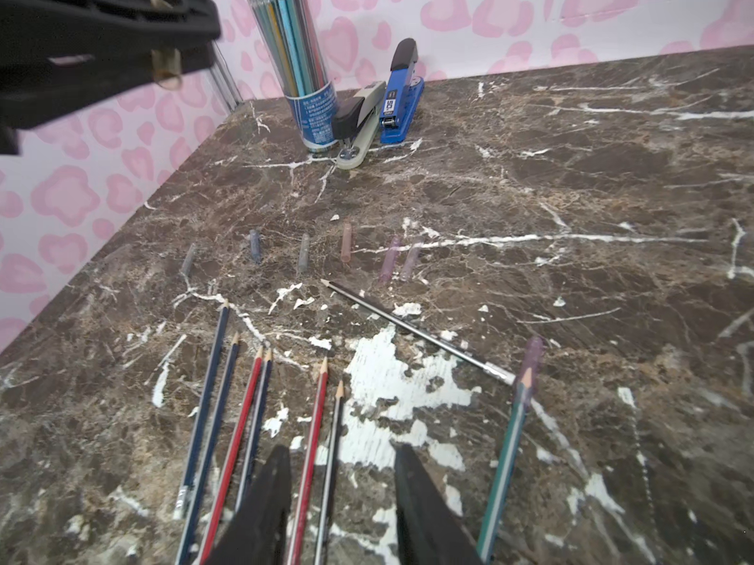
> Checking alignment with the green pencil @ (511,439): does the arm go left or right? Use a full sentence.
Relative to the gripper, the green pencil @ (511,439) is on the right.
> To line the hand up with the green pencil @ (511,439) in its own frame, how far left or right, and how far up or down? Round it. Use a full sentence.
The sideways and vertical offset from the gripper's axis to the green pencil @ (511,439) is 10 centimetres right and 8 centimetres down.
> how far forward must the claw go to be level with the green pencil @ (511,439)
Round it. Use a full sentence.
Measured along the approach axis, the fingertips are short of the green pencil @ (511,439) by 7 centimetres.
